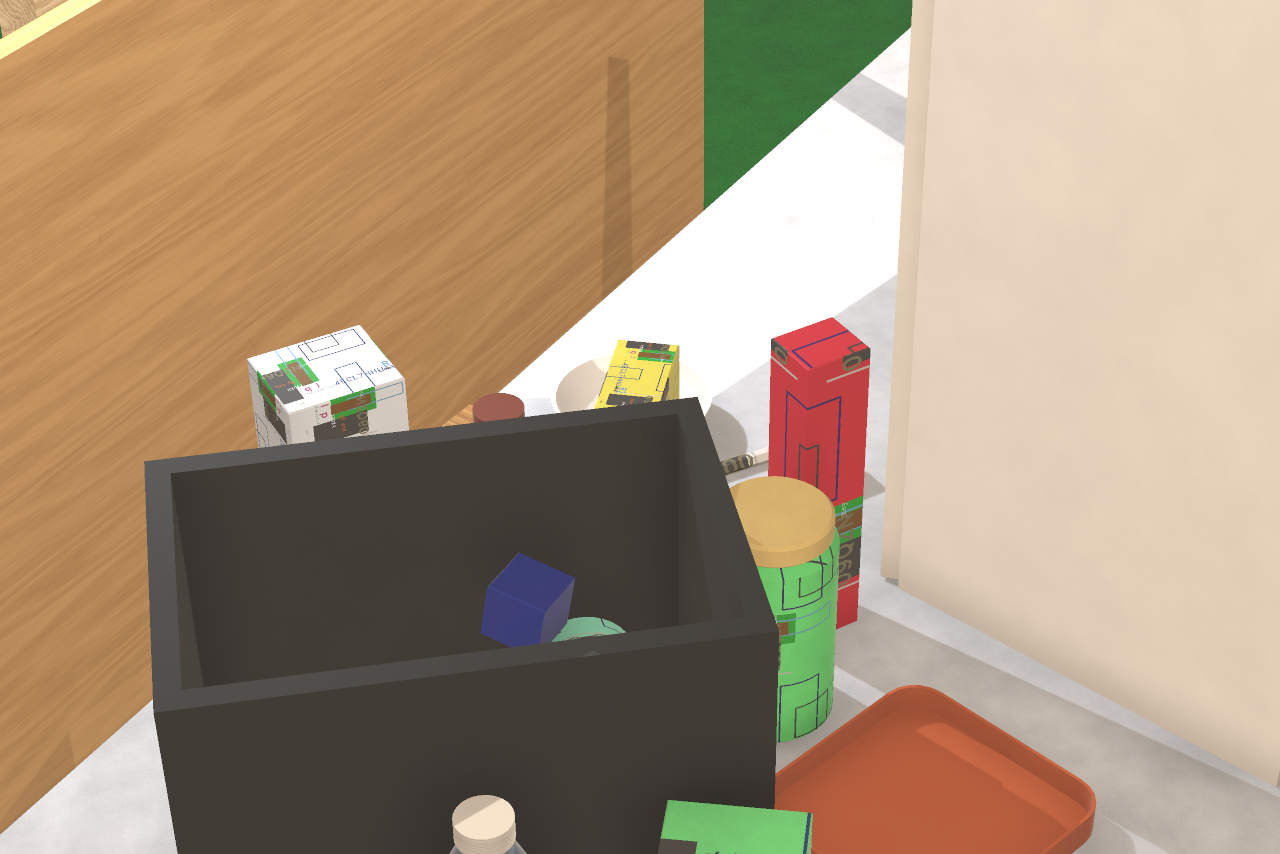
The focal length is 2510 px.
1. In terms of distance to the camera, which is greater: pixel (893,147) or the cube seen at (527,603)?
pixel (893,147)
2. Please compute the straight-line distance between the tray seen at (933,785) and the cube seen at (527,603).
0.9 ft
3. What's the depth of the tray seen at (933,785) in this frame?
4.7 ft
4. Where along the depth axis is pixel (464,421), counting from the camera?
5.5 ft
5. From where the camera sits, does pixel (776,834) lie nearer than pixel (983,422)? (Y/N)
Y
6. How far into the scene is pixel (340,592), counting from the camera?
4.6 ft
7. what is distance between pixel (464,421) and pixel (282,596)
1.0 ft
